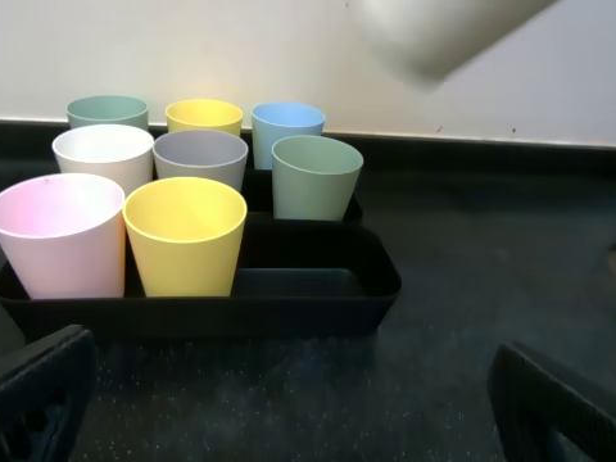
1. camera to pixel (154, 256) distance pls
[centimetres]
Roughly 22.9 centimetres from the viewpoint.
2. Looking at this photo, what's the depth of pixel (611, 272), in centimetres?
Estimated at 41.7 centimetres.
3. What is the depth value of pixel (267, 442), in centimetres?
Around 22.5 centimetres.
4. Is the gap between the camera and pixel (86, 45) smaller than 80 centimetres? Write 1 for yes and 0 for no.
1
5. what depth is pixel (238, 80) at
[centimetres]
Close to 44.4 centimetres.
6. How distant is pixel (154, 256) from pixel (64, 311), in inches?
Around 2.8 inches, point to point.
